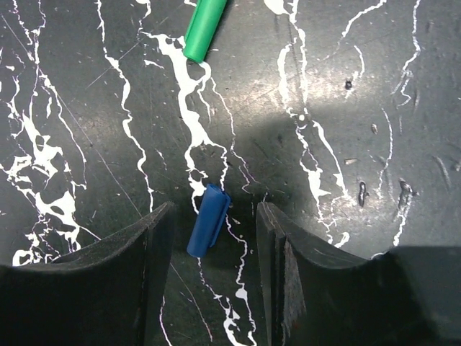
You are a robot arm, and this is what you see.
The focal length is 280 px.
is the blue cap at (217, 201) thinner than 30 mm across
yes

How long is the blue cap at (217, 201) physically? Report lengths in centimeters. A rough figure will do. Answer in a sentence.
The real-world length of the blue cap at (217, 201) comes to approximately 4 cm.

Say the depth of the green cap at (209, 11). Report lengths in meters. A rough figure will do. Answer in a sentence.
The z-distance from the camera to the green cap at (209, 11) is 0.14 m.

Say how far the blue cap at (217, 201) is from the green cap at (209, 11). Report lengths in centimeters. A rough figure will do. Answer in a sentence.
In the real scene, the blue cap at (217, 201) and the green cap at (209, 11) are separated by 9 cm, point to point.

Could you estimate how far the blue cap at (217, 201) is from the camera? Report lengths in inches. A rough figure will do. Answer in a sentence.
The blue cap at (217, 201) lies at roughly 6 in from the camera.

